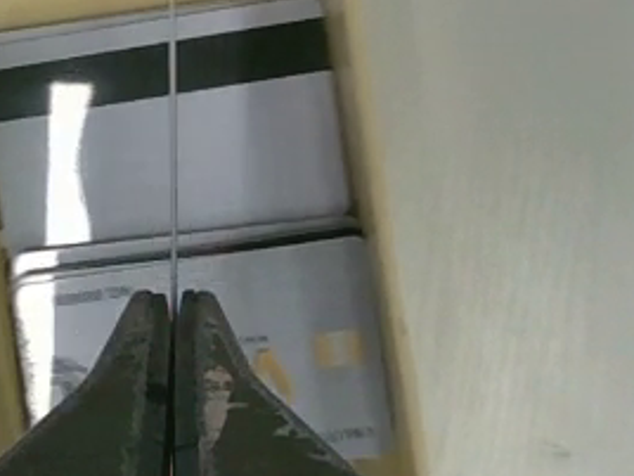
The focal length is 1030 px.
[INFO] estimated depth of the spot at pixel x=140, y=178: 25.7 centimetres
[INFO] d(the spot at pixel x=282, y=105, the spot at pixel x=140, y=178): 4.0 centimetres
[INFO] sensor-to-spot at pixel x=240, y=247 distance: 25.8 centimetres
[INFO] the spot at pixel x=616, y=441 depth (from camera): 27.8 centimetres
